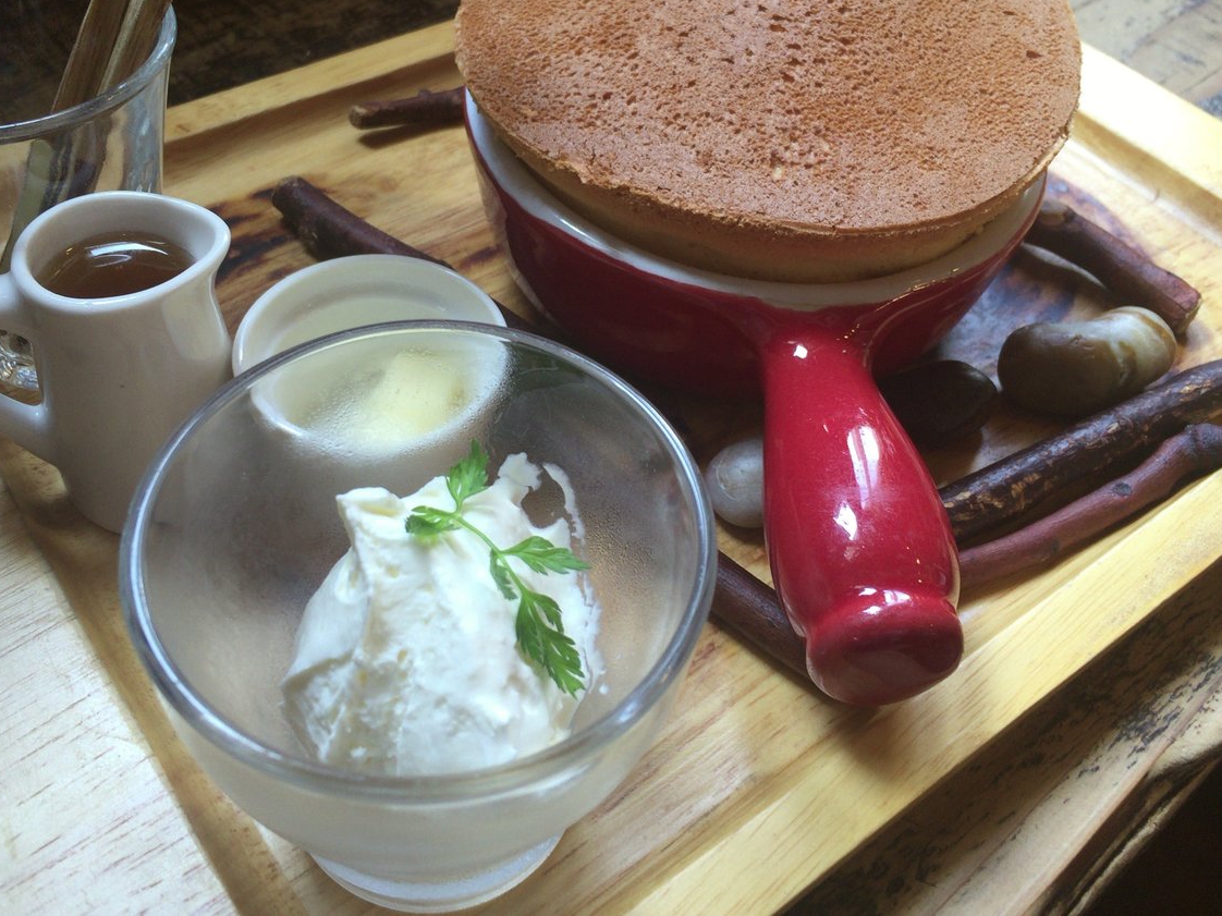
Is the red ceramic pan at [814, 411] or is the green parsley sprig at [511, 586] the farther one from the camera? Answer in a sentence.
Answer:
The more distant is the red ceramic pan.
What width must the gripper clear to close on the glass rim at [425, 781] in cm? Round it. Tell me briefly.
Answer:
10cm wide.
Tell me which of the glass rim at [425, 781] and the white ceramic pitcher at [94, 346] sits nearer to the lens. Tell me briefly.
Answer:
Looks like the glass rim.
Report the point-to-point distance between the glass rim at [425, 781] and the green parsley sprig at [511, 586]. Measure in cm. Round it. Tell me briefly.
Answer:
About 5cm apart.
